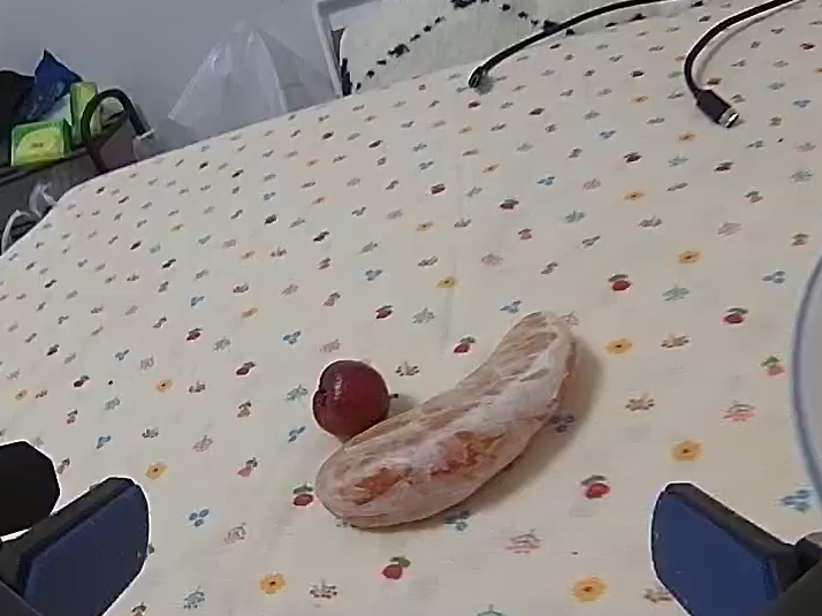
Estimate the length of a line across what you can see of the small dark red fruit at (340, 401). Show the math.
True size ≈ 2.5 cm
Edge pixels: (313, 418), (381, 377)
Size in the image = √((381 - 313)² + (418 - 377)²) = 79 px
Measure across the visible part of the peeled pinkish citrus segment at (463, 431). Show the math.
True size ≈ 8.2 cm
Edge pixels: (336, 519), (576, 353)
Size in the image = √((576 - 336)² + (519 - 353)²) = 292 px
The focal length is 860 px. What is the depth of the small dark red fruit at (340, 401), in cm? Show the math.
Depth = focal length × true size / size in the image = 860 × 2.5 / 79 = 27.2 cm
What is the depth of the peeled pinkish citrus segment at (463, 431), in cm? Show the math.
Depth = focal length × true size / size in the image = 860 × 8.2 / 292 = 24.2 cm
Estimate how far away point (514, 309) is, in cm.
29.3
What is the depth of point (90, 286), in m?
0.439
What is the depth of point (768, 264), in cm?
26.2
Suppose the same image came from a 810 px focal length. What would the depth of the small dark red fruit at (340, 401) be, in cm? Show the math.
Depth = focal length × true size / size in the image = 810 × 2.5 / 79 = 25.6 cm
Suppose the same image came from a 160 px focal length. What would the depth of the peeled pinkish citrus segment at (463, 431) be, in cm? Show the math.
Depth = focal length × true size / size in the image = 160 × 8.2 / 292 = 4.5 cm
